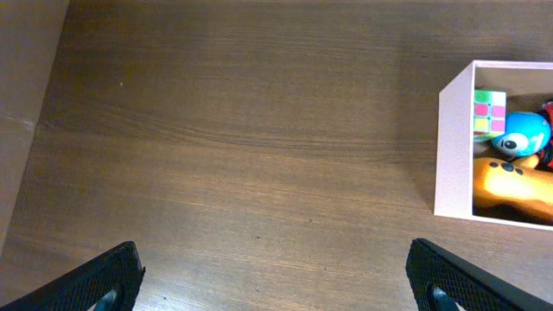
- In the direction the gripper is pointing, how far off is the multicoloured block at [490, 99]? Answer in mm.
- About 286 mm
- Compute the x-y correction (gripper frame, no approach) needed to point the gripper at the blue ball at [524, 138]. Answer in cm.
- Right by 31.1 cm / down by 6.2 cm
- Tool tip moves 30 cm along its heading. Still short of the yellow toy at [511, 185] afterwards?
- Nope
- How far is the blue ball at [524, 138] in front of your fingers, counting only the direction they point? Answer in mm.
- About 253 mm
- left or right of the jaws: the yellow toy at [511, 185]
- Right
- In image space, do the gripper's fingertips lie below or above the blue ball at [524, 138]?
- Below
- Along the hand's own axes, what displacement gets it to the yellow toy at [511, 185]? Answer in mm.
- Right by 280 mm / down by 105 mm / forward by 212 mm
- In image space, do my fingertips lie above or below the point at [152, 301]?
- Above
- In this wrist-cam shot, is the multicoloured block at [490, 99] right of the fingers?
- Yep
